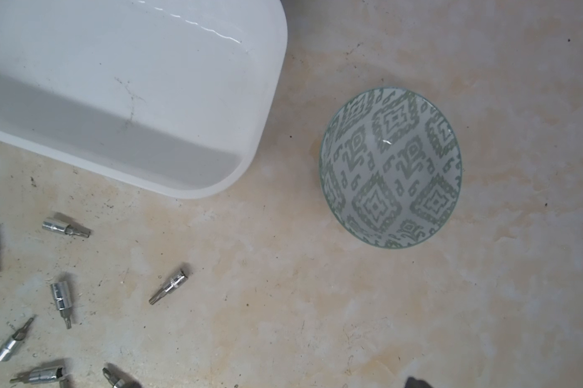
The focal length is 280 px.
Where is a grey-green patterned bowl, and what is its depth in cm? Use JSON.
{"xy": [392, 170], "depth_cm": 26.2}
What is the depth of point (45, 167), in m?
0.237
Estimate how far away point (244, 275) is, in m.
0.255
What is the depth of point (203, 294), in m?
0.250
